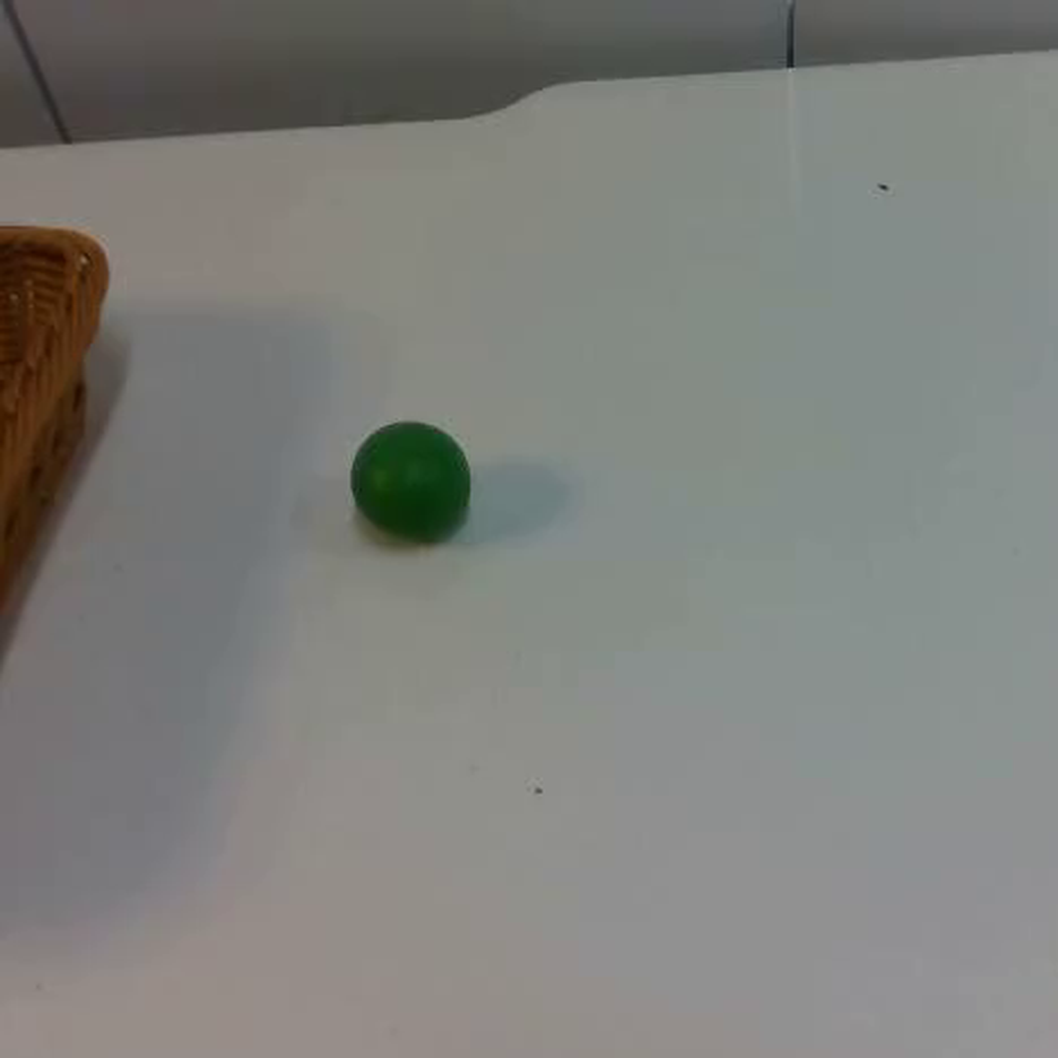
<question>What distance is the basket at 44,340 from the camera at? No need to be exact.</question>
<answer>Roughly 49 cm.</answer>
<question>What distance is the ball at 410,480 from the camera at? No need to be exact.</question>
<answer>Roughly 49 cm.</answer>
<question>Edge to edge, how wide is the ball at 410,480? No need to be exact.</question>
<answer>Roughly 4 cm.</answer>
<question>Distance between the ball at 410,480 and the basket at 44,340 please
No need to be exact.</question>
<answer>Roughly 14 cm.</answer>
